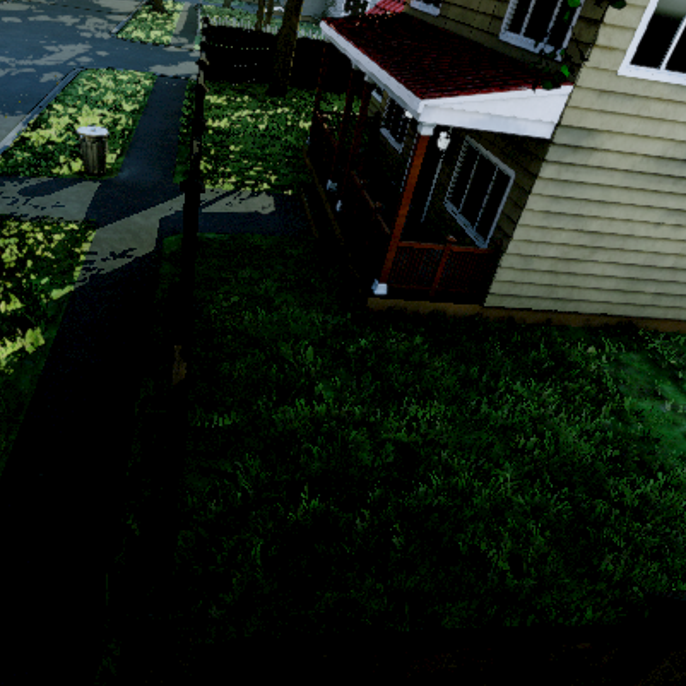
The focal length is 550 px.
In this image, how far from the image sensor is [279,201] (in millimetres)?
12311

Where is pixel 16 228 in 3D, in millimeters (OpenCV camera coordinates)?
(-5994, -2111, 9312)

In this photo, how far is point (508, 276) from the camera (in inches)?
362

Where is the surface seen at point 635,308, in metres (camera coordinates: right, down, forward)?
(5.04, -0.65, 10.19)

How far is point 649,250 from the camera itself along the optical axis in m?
9.43

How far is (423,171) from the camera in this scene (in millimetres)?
12171

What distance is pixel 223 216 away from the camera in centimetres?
1119

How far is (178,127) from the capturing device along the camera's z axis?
15.7 m

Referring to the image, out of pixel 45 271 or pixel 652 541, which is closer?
pixel 652 541

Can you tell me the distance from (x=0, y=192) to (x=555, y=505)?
11251 millimetres

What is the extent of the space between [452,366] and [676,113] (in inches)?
184

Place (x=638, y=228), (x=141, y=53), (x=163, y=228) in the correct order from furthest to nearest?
1. (x=141, y=53)
2. (x=163, y=228)
3. (x=638, y=228)

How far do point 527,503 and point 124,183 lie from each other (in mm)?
10215

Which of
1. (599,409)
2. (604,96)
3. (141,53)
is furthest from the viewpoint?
(141,53)

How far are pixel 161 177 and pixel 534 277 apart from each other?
8513mm

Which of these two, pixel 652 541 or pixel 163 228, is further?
pixel 163 228

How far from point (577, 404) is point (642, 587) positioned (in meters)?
2.57

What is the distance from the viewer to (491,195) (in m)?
9.40

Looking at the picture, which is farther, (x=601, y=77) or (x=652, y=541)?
(x=601, y=77)

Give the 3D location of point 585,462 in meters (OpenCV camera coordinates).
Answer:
(2.87, 1.41, 7.06)

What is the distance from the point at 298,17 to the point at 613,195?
1461 cm

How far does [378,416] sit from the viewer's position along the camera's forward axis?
6.96 meters

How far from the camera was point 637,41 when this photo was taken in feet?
23.9
